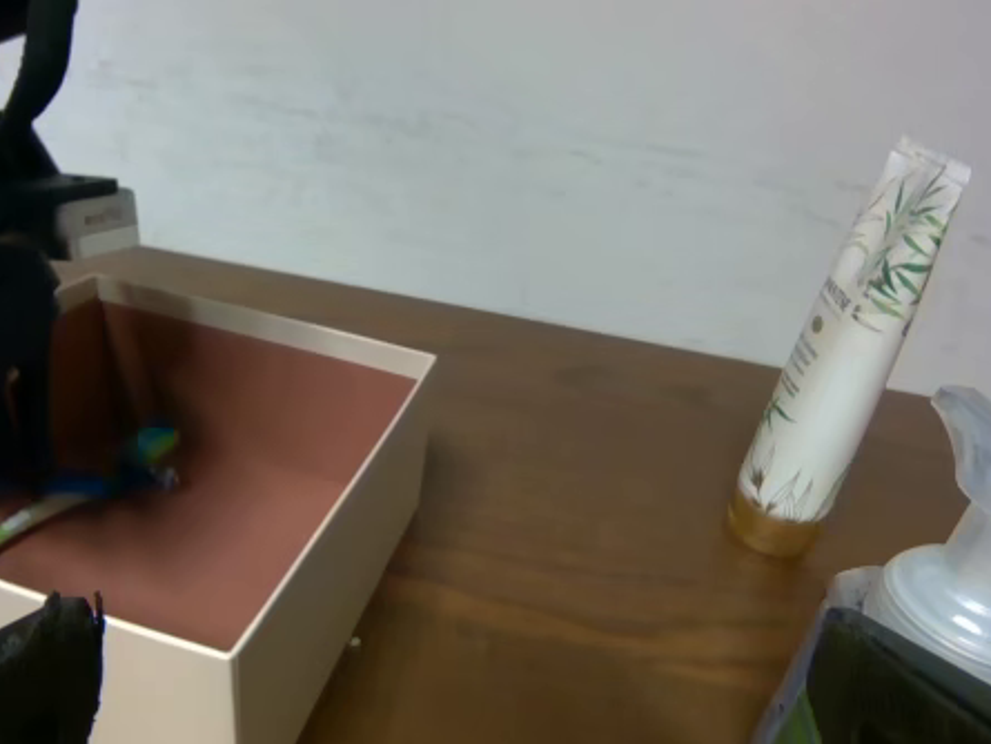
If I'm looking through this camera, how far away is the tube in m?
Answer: About 0.335 m
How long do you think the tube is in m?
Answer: About 0.204 m
